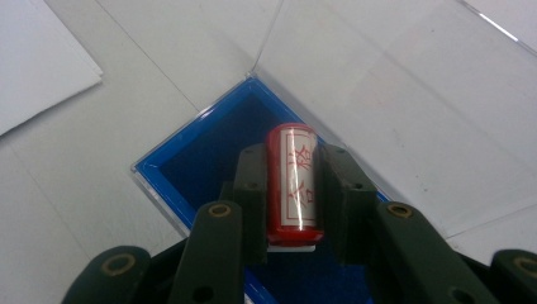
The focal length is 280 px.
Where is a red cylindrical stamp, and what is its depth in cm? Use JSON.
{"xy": [293, 229], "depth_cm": 8.9}
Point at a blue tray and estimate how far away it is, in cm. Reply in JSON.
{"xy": [189, 165], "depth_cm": 14.0}
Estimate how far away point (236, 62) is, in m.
0.18
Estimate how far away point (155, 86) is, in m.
0.17
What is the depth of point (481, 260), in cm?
15.4
